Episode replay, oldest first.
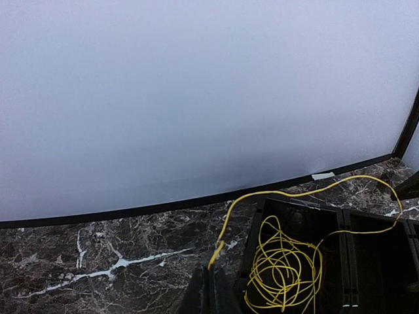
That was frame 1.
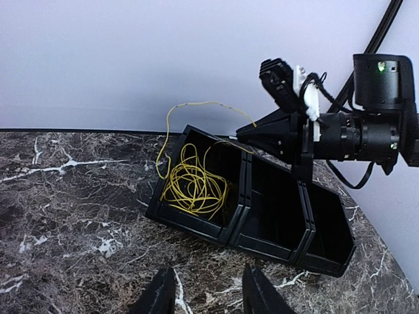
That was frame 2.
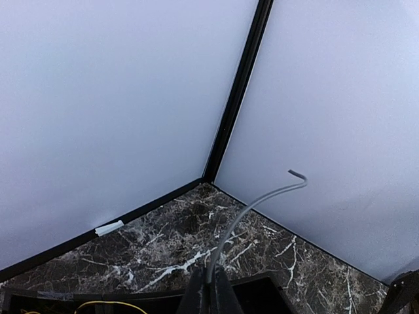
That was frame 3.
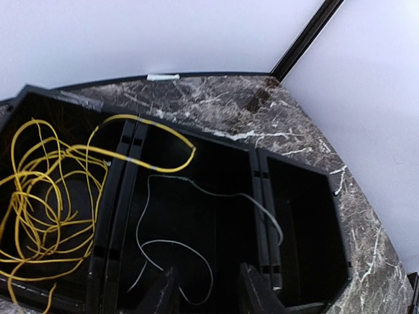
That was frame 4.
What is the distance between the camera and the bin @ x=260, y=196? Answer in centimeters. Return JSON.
{"result_cm": 19.3}
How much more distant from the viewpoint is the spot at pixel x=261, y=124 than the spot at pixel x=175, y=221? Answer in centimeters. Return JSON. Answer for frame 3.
{"result_cm": 13.5}
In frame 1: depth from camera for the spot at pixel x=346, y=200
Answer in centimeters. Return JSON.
{"result_cm": 37.7}
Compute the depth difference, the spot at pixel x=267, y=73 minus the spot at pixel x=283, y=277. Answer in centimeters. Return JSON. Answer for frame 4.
{"result_cm": 35.8}
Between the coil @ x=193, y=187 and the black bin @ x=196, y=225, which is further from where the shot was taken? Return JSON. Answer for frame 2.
{"result": "coil"}
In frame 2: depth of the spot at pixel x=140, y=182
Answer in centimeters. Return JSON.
{"result_cm": 36.7}
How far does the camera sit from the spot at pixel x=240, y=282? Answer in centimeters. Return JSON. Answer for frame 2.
{"result_cm": 29.1}
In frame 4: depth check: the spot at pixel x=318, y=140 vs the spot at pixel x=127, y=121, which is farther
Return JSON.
{"result": "spot at pixel x=318, y=140"}
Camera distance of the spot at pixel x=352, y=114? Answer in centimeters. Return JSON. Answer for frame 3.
{"result_cm": 45.8}
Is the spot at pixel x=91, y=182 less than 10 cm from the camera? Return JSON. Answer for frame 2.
{"result": false}
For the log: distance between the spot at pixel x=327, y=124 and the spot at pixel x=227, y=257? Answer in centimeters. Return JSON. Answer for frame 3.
{"result_cm": 39.3}
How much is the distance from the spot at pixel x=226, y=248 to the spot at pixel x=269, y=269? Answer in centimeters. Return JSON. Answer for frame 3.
{"result_cm": 9.9}
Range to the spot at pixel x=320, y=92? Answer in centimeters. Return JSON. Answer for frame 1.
{"result_cm": 35.2}
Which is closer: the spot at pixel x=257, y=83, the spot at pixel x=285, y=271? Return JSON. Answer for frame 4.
{"result": "spot at pixel x=285, y=271"}
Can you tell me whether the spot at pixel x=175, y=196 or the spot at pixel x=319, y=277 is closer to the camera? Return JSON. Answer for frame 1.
{"result": "spot at pixel x=319, y=277"}
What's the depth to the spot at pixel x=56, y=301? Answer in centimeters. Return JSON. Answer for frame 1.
{"result_cm": 21.4}
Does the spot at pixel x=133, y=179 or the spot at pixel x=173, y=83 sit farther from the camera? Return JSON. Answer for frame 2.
{"result": "spot at pixel x=173, y=83"}
